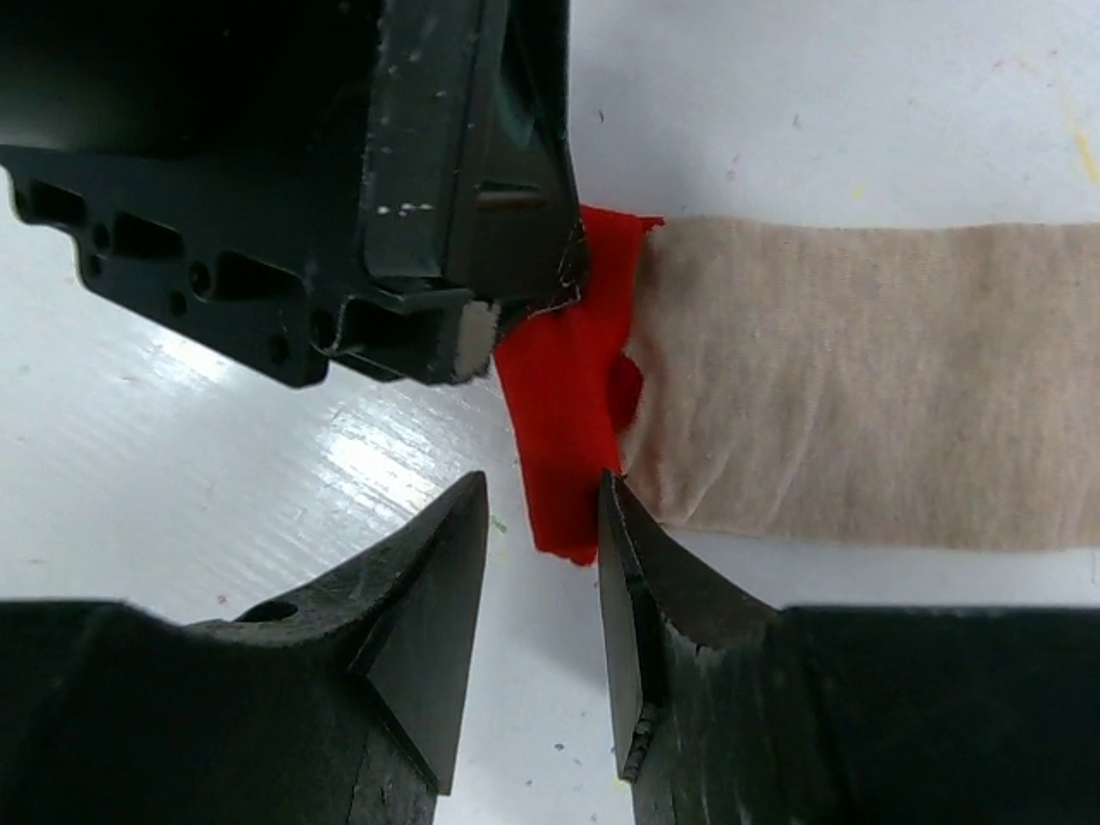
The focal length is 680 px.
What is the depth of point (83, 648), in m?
0.033
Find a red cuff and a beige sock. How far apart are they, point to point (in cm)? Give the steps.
Red cuff: at (571, 382), depth ≈ 16.3 cm
Beige sock: at (856, 385), depth ≈ 17.2 cm
Difference in the image plane ≈ 7.3 cm
Depth difference = 17.2 - 16.3 = 0.9 cm
Total distance = √(difference in the image plane² + depth difference²) = √(7.3² + 0.9²) = 7.4 cm
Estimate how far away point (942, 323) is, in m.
0.170
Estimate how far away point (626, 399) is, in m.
0.169
